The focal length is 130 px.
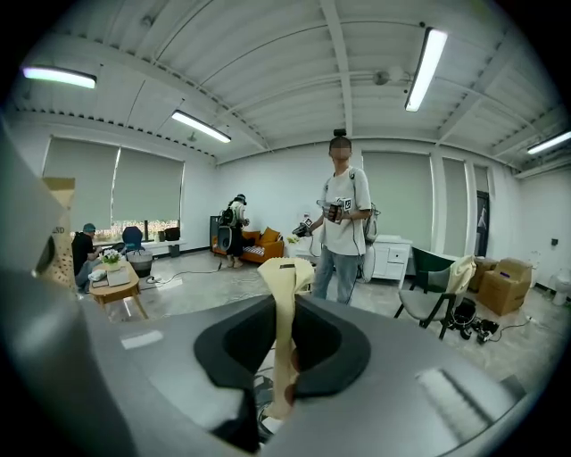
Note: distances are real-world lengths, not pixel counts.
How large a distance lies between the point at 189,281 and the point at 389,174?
4.050 m

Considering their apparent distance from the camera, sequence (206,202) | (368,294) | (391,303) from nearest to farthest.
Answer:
(391,303) < (368,294) < (206,202)

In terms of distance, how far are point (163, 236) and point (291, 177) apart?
3.461 m

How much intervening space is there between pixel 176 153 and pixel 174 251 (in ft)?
8.117

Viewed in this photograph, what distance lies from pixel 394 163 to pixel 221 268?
13.155 ft

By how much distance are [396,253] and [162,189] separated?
5.069 meters

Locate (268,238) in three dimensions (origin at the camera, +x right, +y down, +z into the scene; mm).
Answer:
(-391, 202, 3032)

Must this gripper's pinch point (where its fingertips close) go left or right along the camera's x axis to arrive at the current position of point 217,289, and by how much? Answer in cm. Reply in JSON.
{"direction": "left", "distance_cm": 96.0}

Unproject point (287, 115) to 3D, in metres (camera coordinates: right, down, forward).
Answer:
(0.043, -2.016, 1.950)

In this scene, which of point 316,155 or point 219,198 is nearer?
point 316,155

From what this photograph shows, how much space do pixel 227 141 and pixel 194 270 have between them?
2.559 meters

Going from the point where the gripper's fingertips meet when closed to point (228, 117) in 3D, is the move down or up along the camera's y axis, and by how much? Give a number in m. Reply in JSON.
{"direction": "up", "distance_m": 1.982}

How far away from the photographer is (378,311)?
1.241 m

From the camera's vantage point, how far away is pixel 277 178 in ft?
9.936

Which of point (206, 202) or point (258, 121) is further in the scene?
point (206, 202)

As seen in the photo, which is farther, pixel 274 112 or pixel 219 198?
pixel 219 198

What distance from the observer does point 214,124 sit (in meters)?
2.058

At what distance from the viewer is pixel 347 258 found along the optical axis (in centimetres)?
92.0

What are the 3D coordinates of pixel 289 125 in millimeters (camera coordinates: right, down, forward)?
(82, -2034, 2230)

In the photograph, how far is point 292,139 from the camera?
261.3cm

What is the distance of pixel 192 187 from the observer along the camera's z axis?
3223 millimetres

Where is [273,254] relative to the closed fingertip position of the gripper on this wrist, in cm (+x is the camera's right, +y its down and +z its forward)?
(-23.7, 46.0, 262.3)

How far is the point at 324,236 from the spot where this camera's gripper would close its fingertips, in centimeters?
103.7

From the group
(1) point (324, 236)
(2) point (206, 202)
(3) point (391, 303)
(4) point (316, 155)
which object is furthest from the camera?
(2) point (206, 202)

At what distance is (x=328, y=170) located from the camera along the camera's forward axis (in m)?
2.543

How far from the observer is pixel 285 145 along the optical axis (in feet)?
8.853

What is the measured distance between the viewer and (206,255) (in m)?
3.149
